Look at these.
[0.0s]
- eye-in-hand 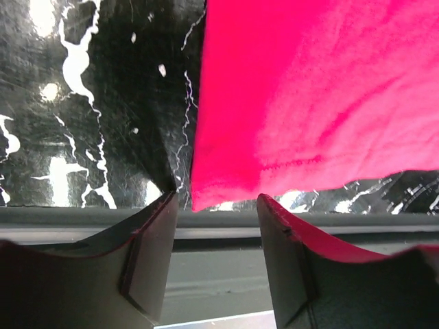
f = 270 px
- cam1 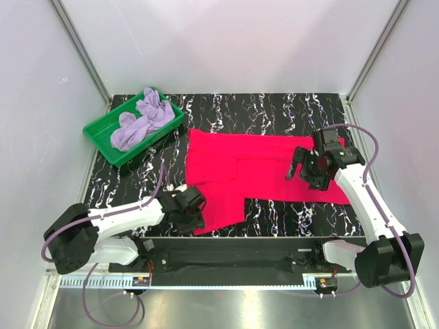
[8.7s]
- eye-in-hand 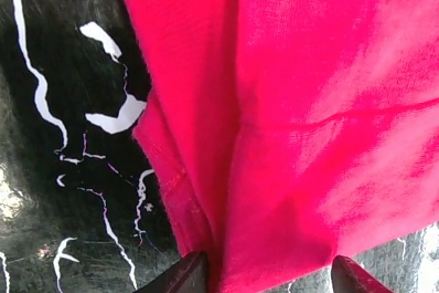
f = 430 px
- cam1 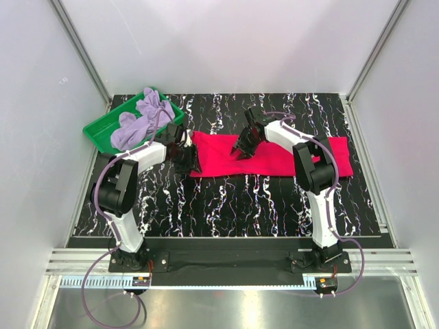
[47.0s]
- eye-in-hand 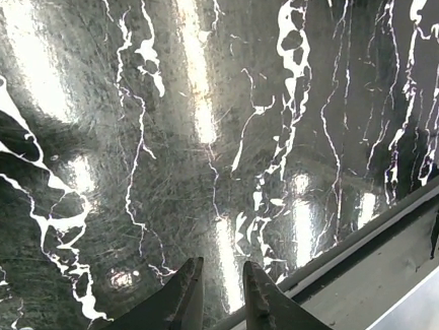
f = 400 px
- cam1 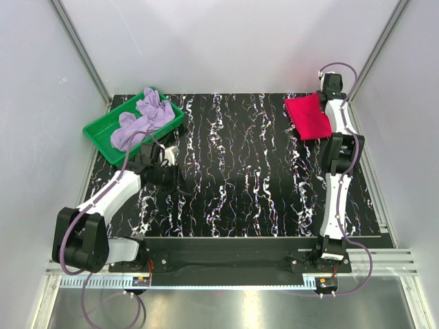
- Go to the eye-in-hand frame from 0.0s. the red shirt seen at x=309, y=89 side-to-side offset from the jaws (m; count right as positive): +0.043
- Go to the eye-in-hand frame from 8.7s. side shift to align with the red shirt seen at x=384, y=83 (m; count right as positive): +0.035
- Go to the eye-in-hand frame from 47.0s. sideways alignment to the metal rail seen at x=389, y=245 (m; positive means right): +0.173
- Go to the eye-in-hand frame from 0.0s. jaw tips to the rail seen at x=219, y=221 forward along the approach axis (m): 0.006
